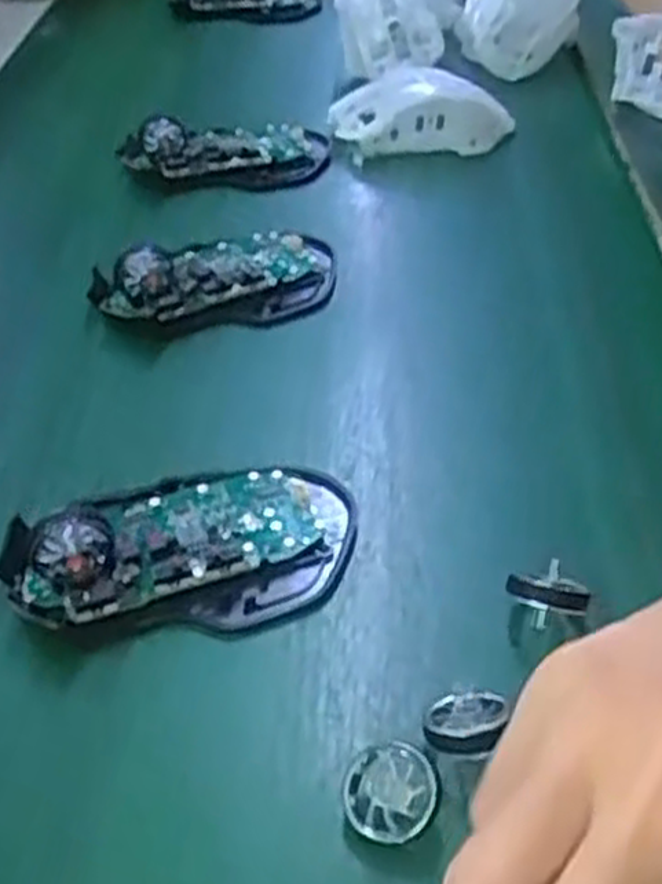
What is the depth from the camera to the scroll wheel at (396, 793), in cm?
27.7
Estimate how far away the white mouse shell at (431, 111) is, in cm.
61.6
